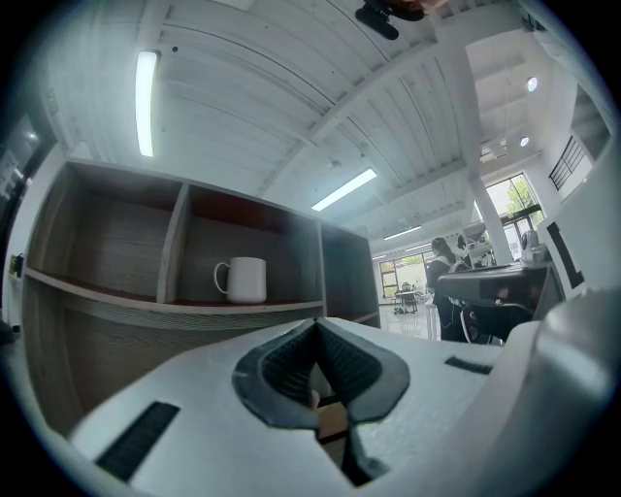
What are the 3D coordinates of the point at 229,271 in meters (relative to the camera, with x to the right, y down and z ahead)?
(-0.165, 0.050, 0.274)

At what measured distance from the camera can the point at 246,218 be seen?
13.74 inches

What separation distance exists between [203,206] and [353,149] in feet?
7.219

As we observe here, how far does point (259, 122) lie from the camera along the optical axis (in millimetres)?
1389

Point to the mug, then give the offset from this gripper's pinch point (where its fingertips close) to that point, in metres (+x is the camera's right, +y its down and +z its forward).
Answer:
[244, 281], offset (-0.139, 0.013, 0.158)

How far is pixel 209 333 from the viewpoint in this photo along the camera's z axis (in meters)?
0.264

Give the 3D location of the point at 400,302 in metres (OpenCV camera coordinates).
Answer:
(2.830, 1.758, 4.064)

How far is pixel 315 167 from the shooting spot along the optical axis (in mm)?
2154

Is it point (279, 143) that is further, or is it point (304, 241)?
point (279, 143)

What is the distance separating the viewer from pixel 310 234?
403 mm

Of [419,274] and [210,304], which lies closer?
[210,304]

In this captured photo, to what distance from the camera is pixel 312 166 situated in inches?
83.95

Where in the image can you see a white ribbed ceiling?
(253, 88)

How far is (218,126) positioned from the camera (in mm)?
1321

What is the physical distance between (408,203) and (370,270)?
347.9 cm

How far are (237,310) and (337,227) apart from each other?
33.3 cm

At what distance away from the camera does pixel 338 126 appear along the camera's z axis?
1.496 metres

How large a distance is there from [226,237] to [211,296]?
153 mm

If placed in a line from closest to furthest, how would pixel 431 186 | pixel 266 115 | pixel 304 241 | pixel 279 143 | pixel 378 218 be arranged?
pixel 304 241, pixel 266 115, pixel 279 143, pixel 431 186, pixel 378 218
